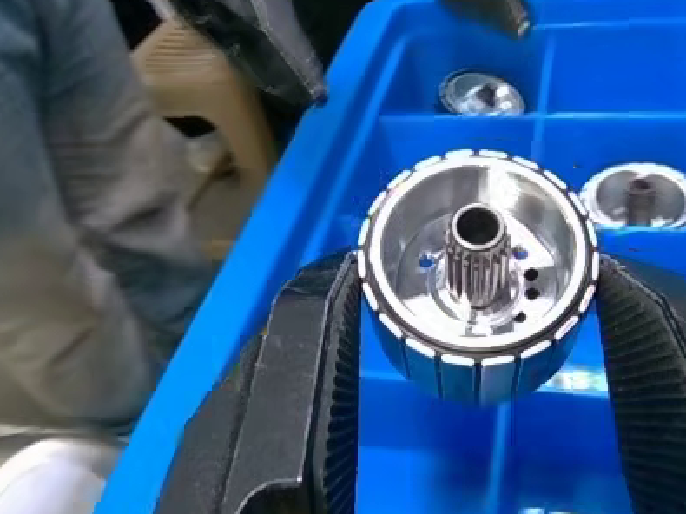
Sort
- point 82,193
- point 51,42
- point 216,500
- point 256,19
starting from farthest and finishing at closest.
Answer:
point 82,193, point 51,42, point 256,19, point 216,500

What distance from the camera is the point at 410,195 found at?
0.101 m

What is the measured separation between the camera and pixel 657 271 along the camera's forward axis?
83 millimetres

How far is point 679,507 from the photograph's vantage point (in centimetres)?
6.9

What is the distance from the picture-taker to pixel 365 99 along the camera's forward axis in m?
0.224

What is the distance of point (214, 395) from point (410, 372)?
0.111 ft

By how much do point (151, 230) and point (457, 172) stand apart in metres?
0.910

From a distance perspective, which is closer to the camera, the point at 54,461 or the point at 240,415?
the point at 240,415

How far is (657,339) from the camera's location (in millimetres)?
75

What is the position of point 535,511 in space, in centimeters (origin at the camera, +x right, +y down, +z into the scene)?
(4.4, 5.8, 15.7)

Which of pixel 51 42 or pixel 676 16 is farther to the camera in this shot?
pixel 51 42

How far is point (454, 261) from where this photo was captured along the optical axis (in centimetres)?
9.2

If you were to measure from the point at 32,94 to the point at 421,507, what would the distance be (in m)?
0.703

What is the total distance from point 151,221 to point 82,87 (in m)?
0.226

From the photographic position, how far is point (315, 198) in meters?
0.190

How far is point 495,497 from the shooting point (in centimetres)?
13.9

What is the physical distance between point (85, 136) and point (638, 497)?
84.6 cm

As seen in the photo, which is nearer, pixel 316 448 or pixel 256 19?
pixel 316 448

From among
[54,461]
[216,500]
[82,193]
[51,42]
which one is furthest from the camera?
[82,193]

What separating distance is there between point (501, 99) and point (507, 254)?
0.521 ft

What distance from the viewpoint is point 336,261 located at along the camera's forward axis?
9.5 cm

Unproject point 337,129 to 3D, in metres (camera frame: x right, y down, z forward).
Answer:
(-0.002, -0.038, 0.205)

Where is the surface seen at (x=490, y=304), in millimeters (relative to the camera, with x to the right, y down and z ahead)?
(21, 7, 95)
